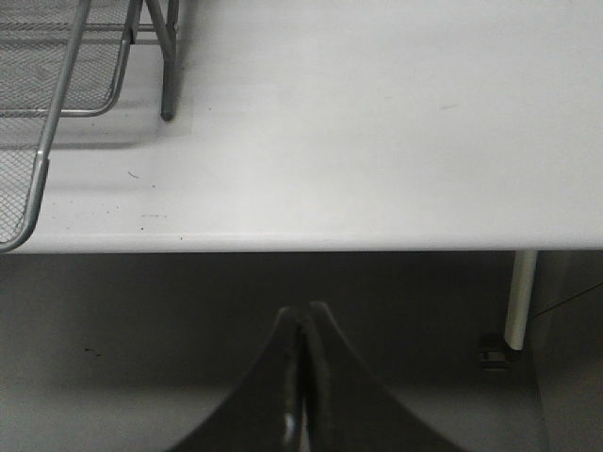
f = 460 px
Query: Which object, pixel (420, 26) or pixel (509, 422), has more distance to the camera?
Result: Pixel (509, 422).
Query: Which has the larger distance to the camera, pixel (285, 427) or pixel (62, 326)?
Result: Pixel (62, 326).
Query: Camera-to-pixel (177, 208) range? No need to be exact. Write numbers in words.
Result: Thirty-seven centimetres.
